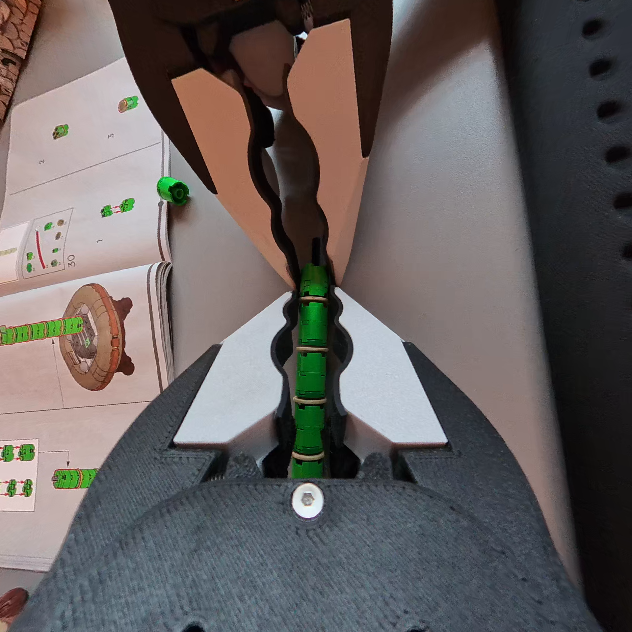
distance from the spot at (199, 165) to the green stalk at pixel (310, 369):
10.5 cm.
direct distance the instruction booklet at pixel (82, 239)–the tabletop at pixel (427, 239):
24.6 cm.
distance from camera to the green stalk at pixel (310, 369):
13.3 cm.
range to the spot at (541, 32):
12.9 cm.
